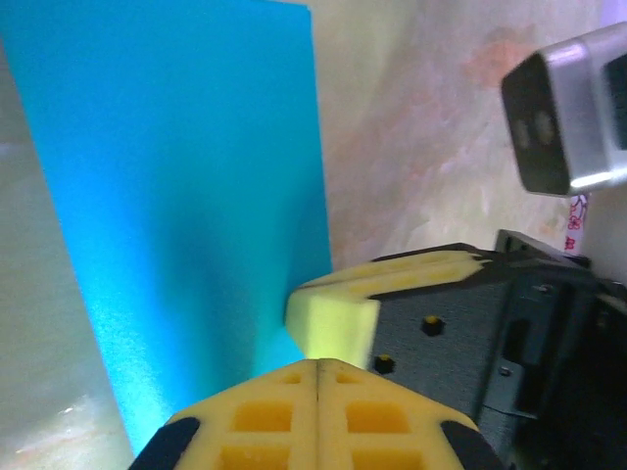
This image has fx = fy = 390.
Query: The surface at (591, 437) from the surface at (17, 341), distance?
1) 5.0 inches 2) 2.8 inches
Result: 1) 5.0 inches
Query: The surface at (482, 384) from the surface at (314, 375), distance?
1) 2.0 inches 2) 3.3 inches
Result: 1) 2.0 inches
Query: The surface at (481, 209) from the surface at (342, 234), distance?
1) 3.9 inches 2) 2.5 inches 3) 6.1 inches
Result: 3) 6.1 inches
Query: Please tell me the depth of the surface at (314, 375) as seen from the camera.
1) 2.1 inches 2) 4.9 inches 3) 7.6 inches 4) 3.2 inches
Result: 4) 3.2 inches
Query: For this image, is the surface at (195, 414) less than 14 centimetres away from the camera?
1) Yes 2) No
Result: 1) Yes
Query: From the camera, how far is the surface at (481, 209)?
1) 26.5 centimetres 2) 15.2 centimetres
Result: 1) 26.5 centimetres
